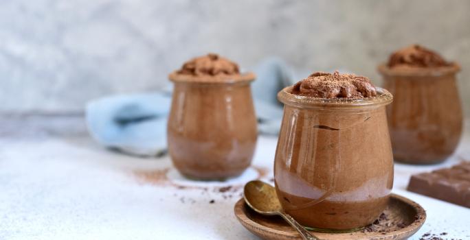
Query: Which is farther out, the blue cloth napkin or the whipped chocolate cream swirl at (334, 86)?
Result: blue cloth napkin
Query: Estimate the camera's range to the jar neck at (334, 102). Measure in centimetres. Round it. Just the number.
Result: 54
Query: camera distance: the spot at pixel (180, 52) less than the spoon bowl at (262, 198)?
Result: Nope.
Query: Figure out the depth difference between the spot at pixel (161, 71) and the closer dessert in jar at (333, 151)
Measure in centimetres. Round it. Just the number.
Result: 46
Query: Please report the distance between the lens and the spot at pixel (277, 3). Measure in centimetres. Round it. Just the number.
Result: 99
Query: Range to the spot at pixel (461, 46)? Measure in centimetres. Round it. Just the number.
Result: 96
